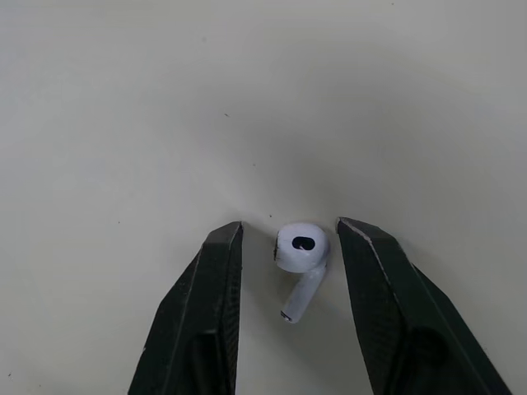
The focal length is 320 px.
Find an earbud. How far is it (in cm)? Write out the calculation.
Location: (302, 243)
Edge pixels: (302, 223), (302, 316)
Apparent size = 316 − 223 = 93 px
Actual size ≈ 2.9 cm
Distance = focal length × actual size ÷ apparent size = 320 × 2.9 ÷ 93 = 10.0 cm
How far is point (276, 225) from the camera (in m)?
0.10
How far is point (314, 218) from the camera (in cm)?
10.0
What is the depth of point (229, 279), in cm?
7.0
